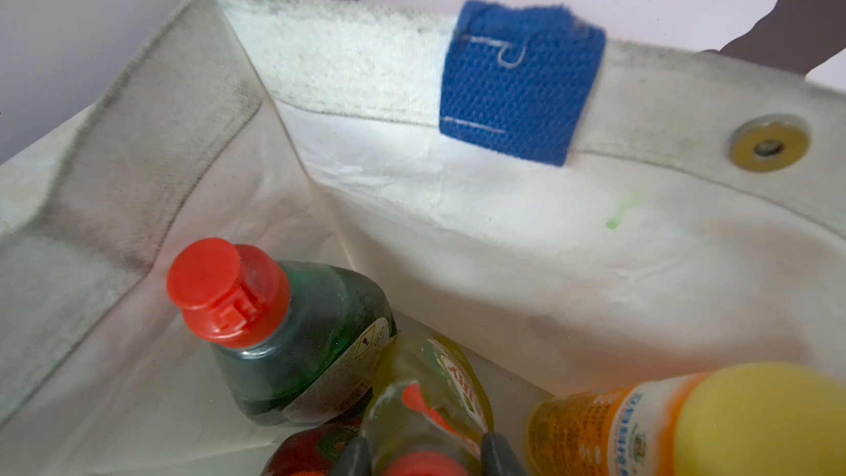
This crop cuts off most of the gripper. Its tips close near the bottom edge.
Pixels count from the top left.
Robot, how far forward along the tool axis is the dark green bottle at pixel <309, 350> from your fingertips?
Projected onto the approach axis, the distance from the fingertips to the dark green bottle at pixel <309, 350> comes to 4.3 cm.
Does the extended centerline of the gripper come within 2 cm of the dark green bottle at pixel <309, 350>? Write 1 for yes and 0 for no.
0
